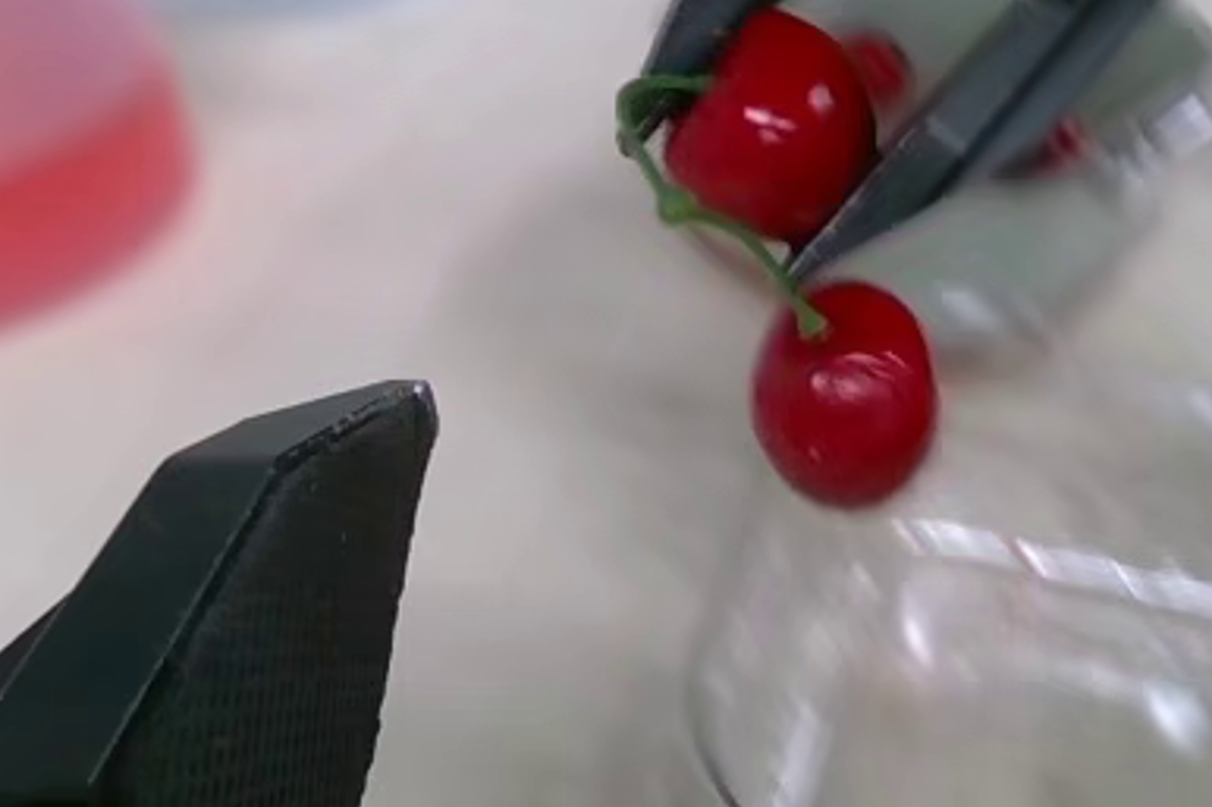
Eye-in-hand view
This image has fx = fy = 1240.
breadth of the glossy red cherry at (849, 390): 23mm.
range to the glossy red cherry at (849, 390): 152mm.
